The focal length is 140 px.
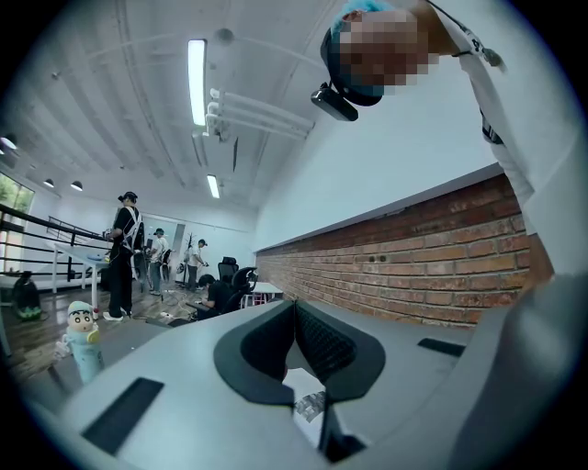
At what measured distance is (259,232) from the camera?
3.965 m

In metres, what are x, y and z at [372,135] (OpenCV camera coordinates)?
(0.471, -0.586, 0.663)

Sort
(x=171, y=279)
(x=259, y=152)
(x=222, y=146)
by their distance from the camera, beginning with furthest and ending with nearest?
(x=171, y=279) > (x=259, y=152) > (x=222, y=146)

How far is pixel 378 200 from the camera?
61.5 cm

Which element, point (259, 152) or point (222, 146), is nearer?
point (222, 146)

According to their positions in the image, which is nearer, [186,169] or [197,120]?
[197,120]

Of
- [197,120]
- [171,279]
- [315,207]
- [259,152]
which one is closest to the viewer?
[315,207]

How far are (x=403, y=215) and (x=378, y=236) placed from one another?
0.186 m

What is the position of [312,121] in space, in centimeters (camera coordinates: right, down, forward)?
(24.0, -140.6, 146.2)

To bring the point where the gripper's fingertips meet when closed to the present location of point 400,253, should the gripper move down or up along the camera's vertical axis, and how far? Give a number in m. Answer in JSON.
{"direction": "down", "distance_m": 0.050}

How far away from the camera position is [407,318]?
1.540 ft

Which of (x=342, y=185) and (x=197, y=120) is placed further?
(x=197, y=120)

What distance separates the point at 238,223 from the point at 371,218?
4.859 metres

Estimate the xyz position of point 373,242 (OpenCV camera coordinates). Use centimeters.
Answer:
(46.7, 5.7, 74.7)

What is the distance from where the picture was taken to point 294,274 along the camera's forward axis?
1.644 meters

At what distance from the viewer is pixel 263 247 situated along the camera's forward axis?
3036 millimetres

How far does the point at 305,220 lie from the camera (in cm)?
132.1

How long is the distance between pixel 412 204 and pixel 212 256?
520.4 cm

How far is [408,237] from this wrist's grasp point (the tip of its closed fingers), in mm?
706

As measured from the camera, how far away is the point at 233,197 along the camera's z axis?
15.760 feet

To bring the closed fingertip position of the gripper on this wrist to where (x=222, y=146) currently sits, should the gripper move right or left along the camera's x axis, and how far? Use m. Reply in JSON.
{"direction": "left", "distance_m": 1.158}

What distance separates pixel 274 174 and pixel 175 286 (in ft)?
14.946

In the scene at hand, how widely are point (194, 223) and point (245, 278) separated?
4.685 meters

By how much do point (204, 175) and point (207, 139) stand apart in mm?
2597

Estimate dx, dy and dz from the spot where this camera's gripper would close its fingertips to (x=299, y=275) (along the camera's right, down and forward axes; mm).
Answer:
(62, 429, 1408)

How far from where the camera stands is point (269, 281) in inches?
103.77

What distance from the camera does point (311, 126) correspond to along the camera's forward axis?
1504mm
